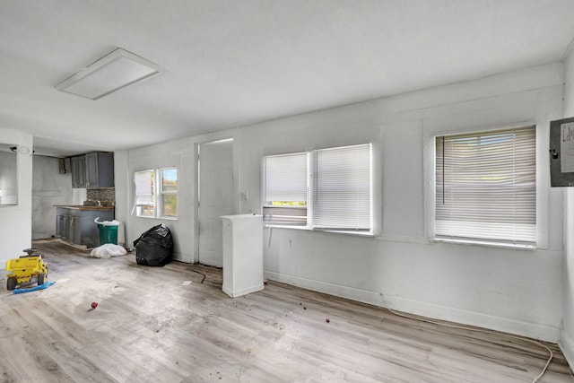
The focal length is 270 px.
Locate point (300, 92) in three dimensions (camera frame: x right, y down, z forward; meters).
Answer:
(0.16, -1.15, 3.15)

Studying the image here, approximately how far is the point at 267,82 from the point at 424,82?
1650 millimetres

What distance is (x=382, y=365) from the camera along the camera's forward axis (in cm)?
217

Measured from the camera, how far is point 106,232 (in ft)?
21.6

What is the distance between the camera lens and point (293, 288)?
3.90 m

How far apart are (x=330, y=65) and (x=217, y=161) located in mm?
3201

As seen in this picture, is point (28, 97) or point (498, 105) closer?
point (498, 105)

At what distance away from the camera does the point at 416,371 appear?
82.4 inches

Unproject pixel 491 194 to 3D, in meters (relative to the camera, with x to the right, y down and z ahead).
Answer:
(2.05, 0.03, 2.71)

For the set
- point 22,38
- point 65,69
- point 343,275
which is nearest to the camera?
point 22,38

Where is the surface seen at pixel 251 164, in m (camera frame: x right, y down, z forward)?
(-0.59, -0.45, 4.53)

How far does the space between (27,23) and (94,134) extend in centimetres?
389

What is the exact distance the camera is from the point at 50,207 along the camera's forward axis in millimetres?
8383

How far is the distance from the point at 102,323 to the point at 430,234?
12.0ft

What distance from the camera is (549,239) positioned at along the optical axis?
2.44m

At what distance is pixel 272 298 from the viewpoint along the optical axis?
140 inches

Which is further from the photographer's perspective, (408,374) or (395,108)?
(395,108)

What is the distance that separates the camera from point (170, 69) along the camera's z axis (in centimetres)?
255

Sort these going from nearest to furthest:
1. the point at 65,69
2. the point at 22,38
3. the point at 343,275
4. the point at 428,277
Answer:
the point at 22,38
the point at 65,69
the point at 428,277
the point at 343,275

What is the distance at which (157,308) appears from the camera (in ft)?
10.7

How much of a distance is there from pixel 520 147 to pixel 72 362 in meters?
4.39

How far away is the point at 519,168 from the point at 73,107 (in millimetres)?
5237

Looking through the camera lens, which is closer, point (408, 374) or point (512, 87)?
point (408, 374)
